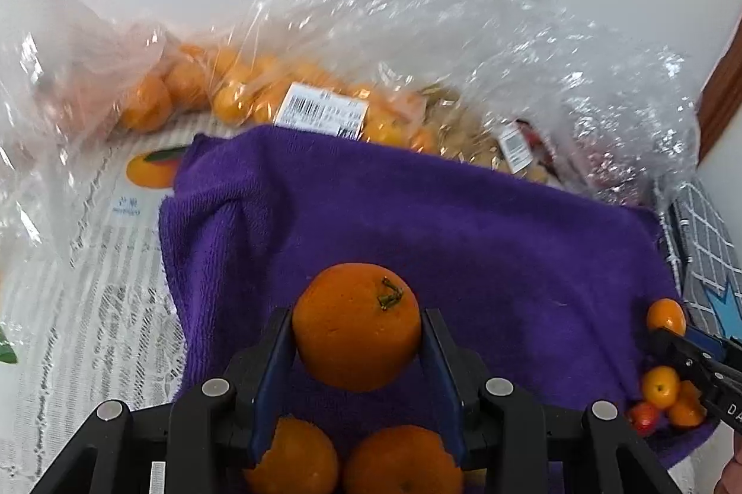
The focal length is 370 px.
estimated width of the large orange	4.0 centimetres
depth of the large orange	10.2 centimetres
lens-to-purple towel distance	22.5 centimetres
depth at the table cover	13.4 centimetres
